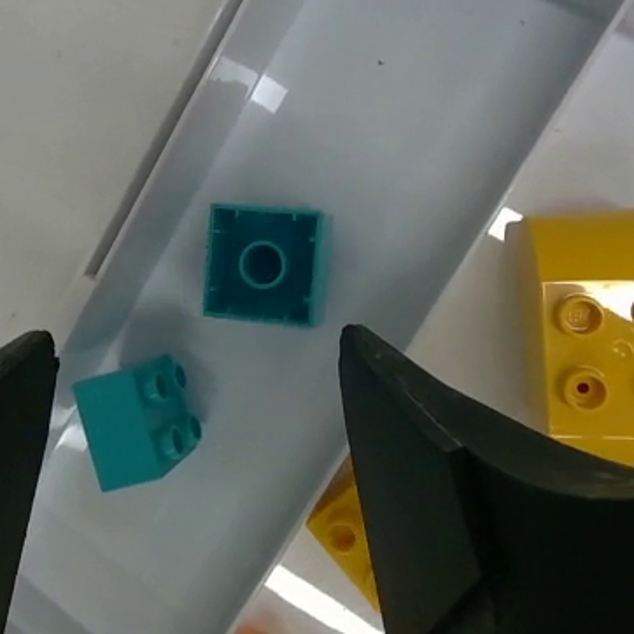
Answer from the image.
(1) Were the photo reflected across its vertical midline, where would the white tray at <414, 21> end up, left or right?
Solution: Left.
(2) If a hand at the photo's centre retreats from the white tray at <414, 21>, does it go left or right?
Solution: Left.
